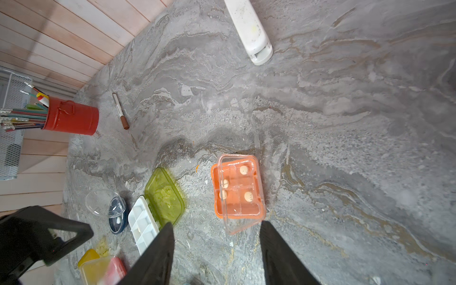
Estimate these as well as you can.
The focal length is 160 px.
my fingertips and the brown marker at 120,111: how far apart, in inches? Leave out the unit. 17.4
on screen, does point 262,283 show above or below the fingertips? below
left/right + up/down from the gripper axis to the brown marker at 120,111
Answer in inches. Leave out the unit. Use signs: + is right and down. [-10.5, 1.5]
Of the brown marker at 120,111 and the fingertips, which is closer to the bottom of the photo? the fingertips
